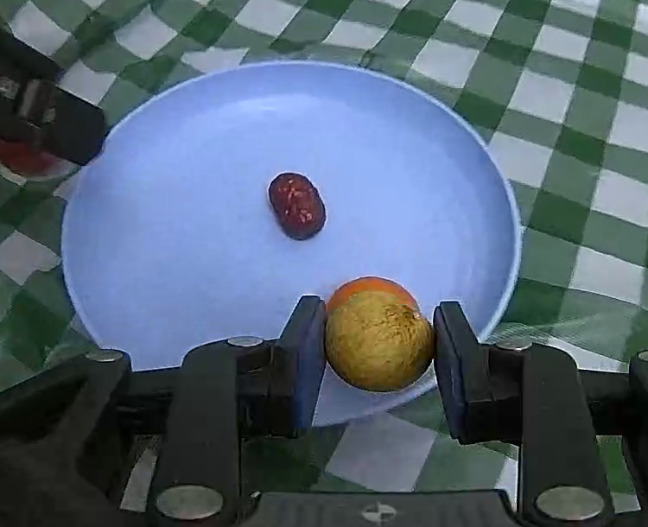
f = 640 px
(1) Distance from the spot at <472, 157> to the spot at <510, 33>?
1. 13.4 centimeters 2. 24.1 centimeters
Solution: 1.
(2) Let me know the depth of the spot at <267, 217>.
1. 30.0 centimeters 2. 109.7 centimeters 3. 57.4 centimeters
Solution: 1.
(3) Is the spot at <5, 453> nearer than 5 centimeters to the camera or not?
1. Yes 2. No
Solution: 2.
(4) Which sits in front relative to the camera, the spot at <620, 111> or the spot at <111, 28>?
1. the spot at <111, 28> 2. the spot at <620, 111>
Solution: 2.
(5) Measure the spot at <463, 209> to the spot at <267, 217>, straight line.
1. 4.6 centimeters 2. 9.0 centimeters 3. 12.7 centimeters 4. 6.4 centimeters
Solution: 2.
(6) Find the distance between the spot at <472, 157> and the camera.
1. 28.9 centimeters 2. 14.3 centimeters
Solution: 1.
